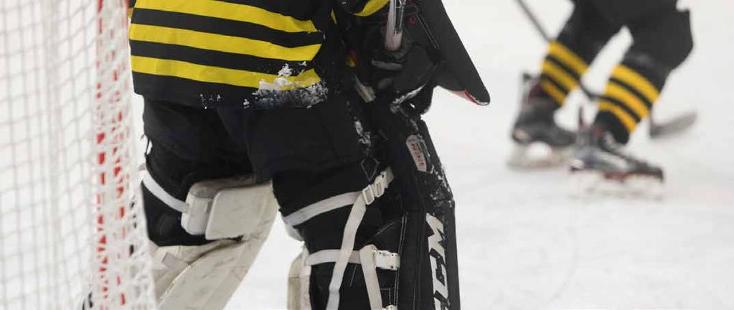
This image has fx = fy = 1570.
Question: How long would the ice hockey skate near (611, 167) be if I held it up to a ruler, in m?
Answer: 0.30 m

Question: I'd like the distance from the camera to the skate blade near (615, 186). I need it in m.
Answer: 4.95 m

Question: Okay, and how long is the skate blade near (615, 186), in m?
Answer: 0.30 m

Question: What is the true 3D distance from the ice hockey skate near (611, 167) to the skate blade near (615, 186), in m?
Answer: 0.06 m

